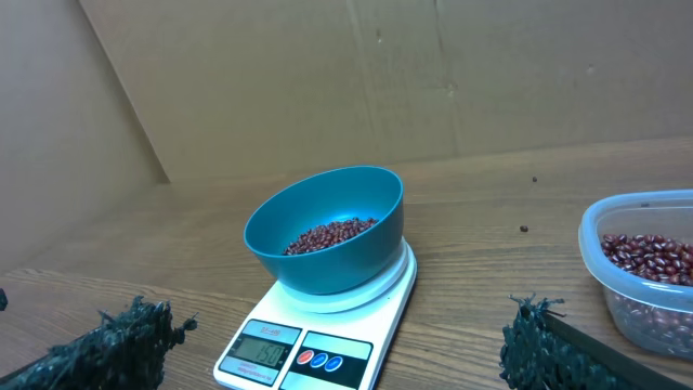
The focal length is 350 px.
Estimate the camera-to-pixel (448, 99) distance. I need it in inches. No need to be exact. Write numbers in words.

Twenty-three inches.

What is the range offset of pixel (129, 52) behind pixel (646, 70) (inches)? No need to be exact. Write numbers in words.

Fourteen inches.

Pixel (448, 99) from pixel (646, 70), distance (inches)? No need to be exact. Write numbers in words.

Ten inches.

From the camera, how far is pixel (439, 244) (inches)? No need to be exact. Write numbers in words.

Sixteen inches.

